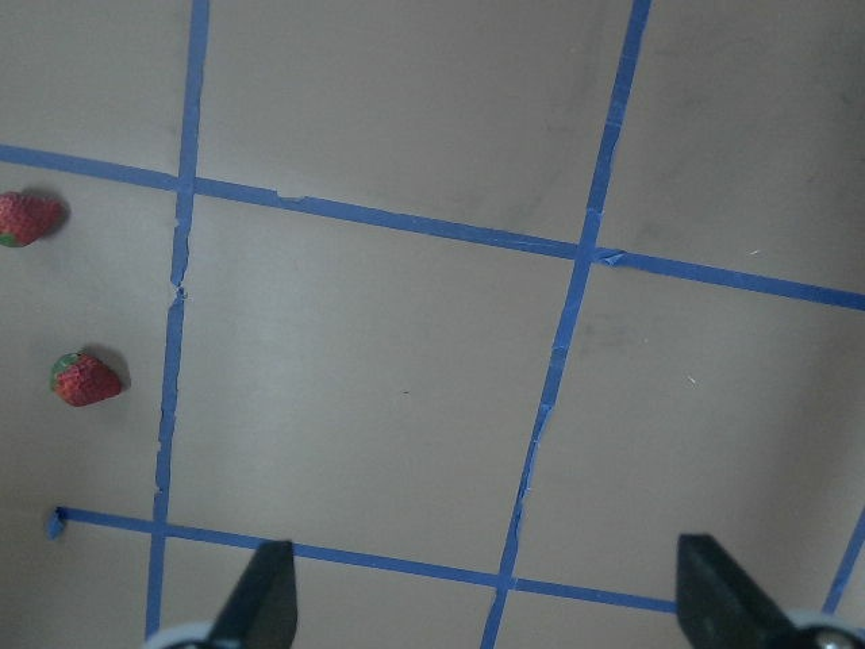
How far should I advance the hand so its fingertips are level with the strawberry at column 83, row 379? 0.22 m
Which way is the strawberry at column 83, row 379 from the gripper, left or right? left
